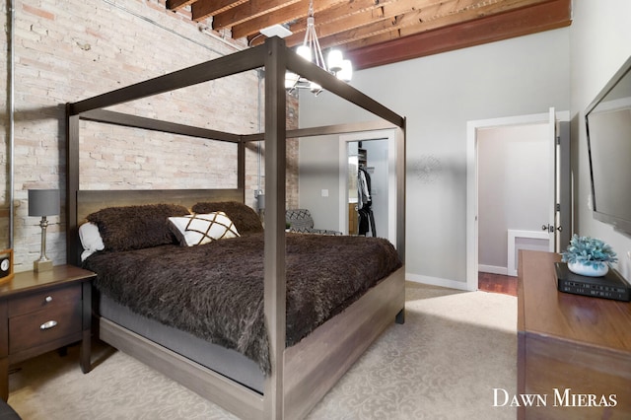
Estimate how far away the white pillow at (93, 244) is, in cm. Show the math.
Endpoints: (84, 222), (84, 260)
Real span ≈ 28.2 cm
Apparent span = 260 - 222 = 38 px
Focal length ≈ 330 px
Distance = focal length * real span / apparent span = 330 * 28.2 / 38 = 244.9 cm
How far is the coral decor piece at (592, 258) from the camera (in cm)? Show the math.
Endpoints: (561, 256), (617, 256)
Real span ≈ 25.6 cm
Apparent span = 617 - 561 = 56 px
Distance = focal length * real span / apparent span = 330 * 25.6 / 56 = 150.9 cm
